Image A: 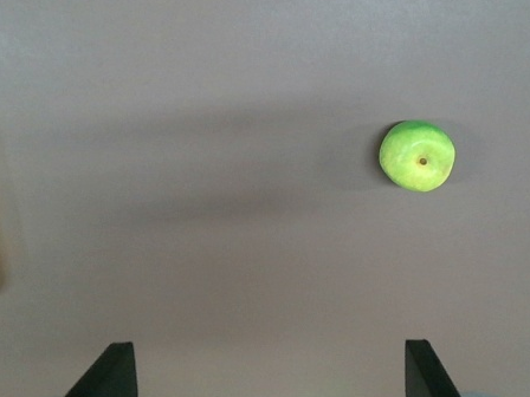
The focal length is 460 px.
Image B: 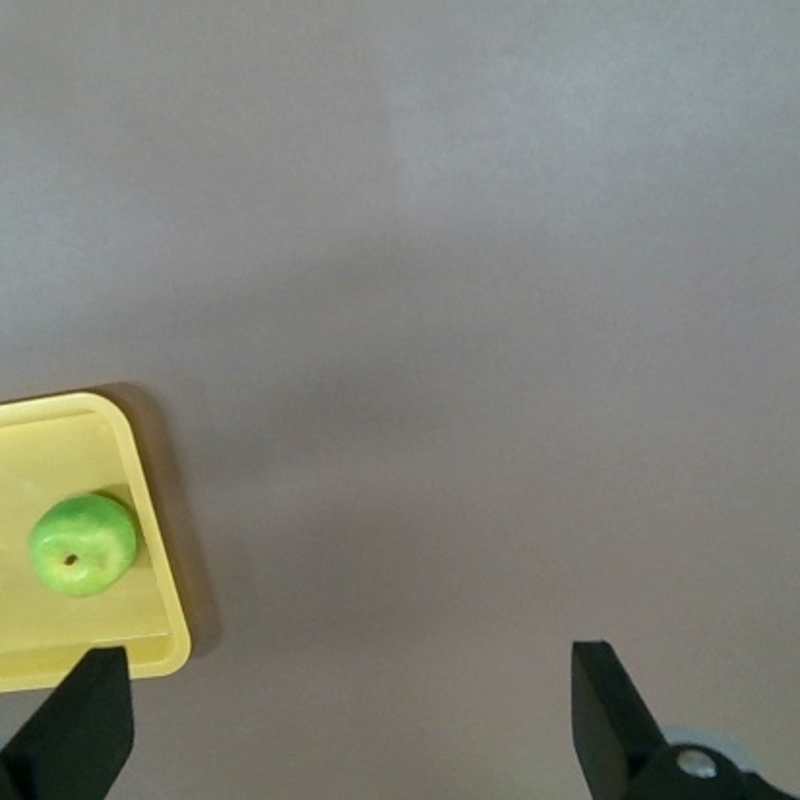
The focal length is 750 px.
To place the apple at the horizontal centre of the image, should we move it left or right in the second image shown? Right.
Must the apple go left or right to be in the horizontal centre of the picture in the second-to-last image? Left.
